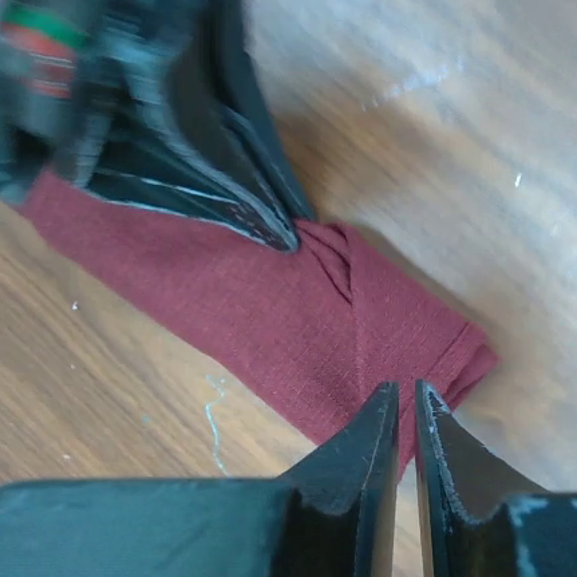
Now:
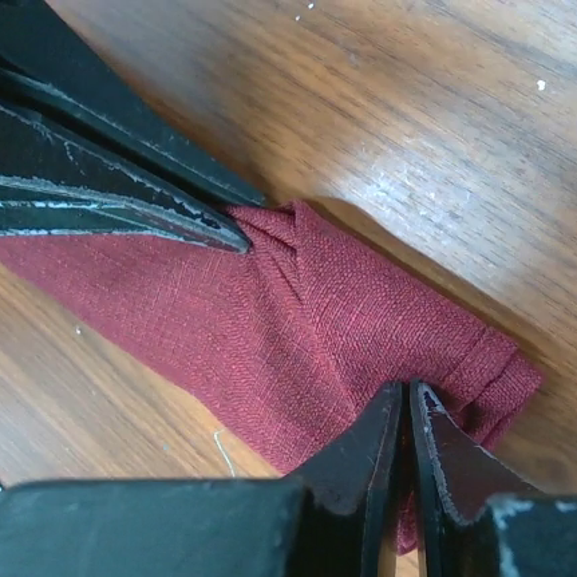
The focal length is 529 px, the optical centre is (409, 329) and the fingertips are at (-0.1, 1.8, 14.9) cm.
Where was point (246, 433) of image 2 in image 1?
[273, 387]
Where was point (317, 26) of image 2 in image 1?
[376, 115]
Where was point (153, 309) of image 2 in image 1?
[197, 285]
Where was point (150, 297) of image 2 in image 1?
[196, 276]
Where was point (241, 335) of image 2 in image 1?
[280, 313]
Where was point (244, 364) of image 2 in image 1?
[281, 335]
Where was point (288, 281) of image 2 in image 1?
[331, 278]
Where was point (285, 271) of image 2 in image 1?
[330, 270]
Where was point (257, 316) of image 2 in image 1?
[297, 300]
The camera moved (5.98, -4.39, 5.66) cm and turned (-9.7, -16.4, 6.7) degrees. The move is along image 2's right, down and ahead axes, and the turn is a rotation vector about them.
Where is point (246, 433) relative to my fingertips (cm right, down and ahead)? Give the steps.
In image 1: (273, 387)
Lens distortion: small
Corrected for the turn = (273, 387) rotated by (9.7, 16.4, -6.7) degrees = (430, 303)
Parallax in x = 430 - 246 = 184 px
Pixels from centre = 430 - 409 = 21 px
Depth = (focal length * move right - pixels from centre * move ahead) / parallax = (529 * 5.98 - 21 * 5.66) / 184 = (3163.42 - 118.86) / 184 = 3044.56 / 184 = 16.5 cm
Right of the camera = (x - centre x) * depth / focal length = (246 - 409) * 16.5 / 529 = -5.1 cm
Down from the camera = (y - centre y) * depth / focal length = (433 - 329) * 16.5 / 529 = 3.2 cm
From the fingertips = (right, down, depth) - fingertips = (-5.1, 3.2, 16.5) - (-0.1, 1.8, 14.9) = (-5.0, 1.4, 1.6) cm
Is that point where the fingertips would close? no
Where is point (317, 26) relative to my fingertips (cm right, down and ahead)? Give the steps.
In image 1: (376, 115)
Lens distortion: small
Corrected for the turn = (376, 115) rotated by (9.7, 16.4, -6.7) degrees = (500, -7)
Parallax in x = 500 - 317 = 183 px
Pixels from centre = 500 - 409 = 91 px
Depth = (focal length * move right - pixels from centre * move ahead) / parallax = (529 * 5.98 - 91 * 5.66) / 183 = (3163.42 - 515.06) / 183 = 2648.36 / 183 = 14.5 cm
Right of the camera ≈ -2.5 cm
Down from the camera ≈ -8.5 cm
From the fingertips = (right, down, depth) - fingertips = (-2.5, -8.5, 14.5) - (-0.1, 1.8, 14.9) = (-2.4, -10.3, -0.4) cm
Is that point where the fingertips would close? no
